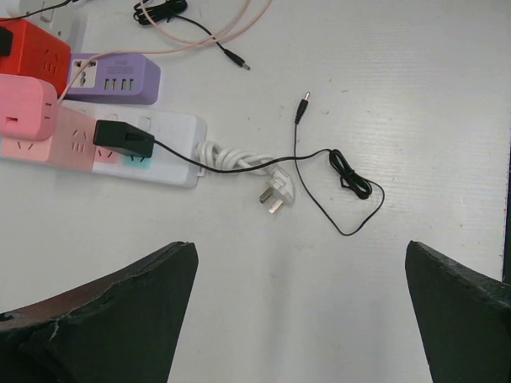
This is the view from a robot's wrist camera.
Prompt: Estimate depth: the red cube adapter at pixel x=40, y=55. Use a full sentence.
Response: Looking through the camera, the red cube adapter at pixel x=40, y=55 is about 40.6 centimeters away.

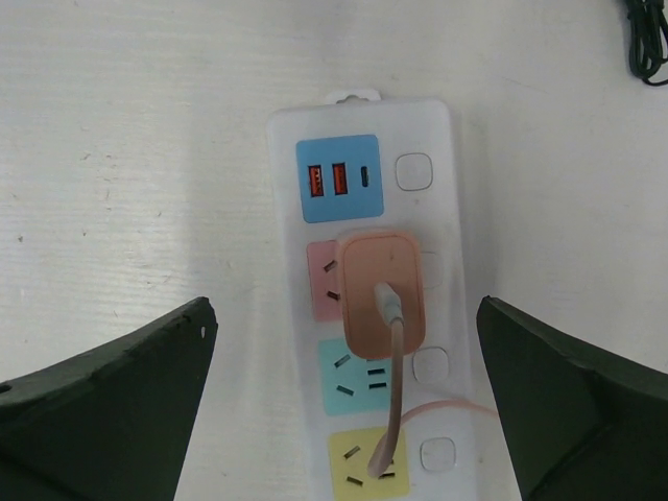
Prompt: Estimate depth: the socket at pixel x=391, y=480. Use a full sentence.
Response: Looking through the camera, the socket at pixel x=391, y=480 is about 19.6 centimeters away.

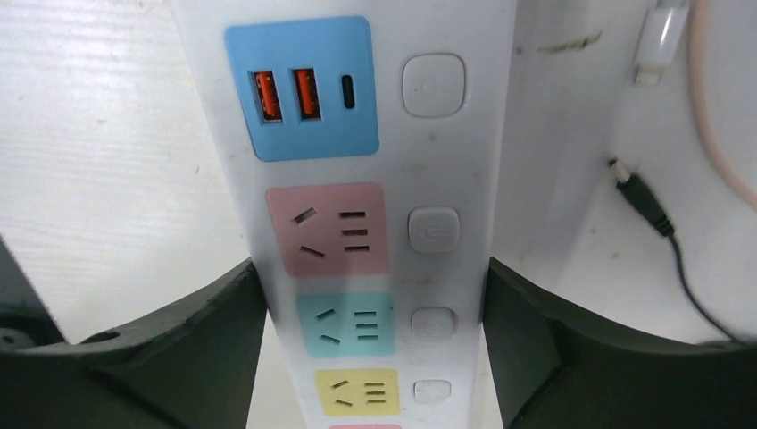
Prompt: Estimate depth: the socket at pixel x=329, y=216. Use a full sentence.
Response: Looking through the camera, the socket at pixel x=329, y=216 is about 11.1 centimeters away.

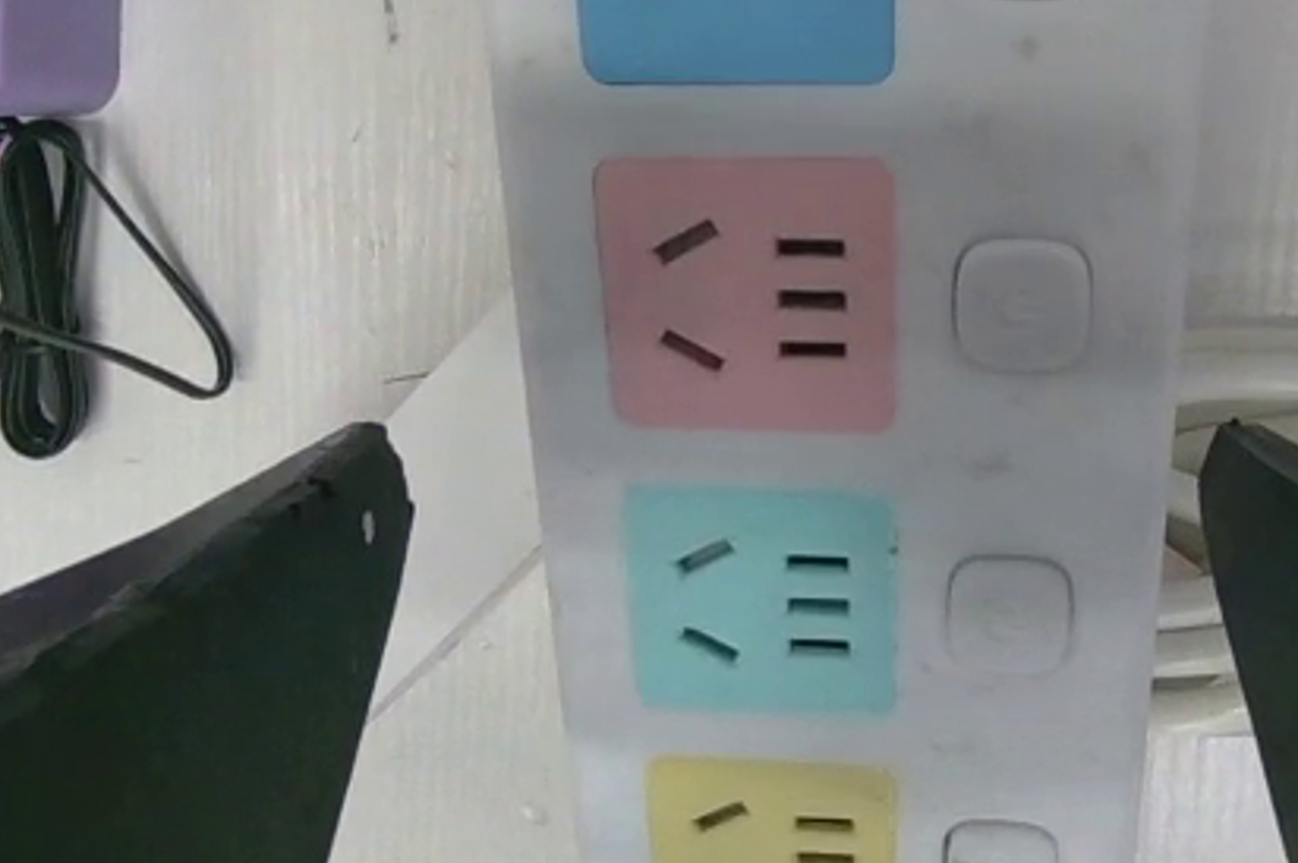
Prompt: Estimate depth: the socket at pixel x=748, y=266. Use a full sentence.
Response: Looking through the camera, the socket at pixel x=748, y=266 is about 15.5 centimeters away.

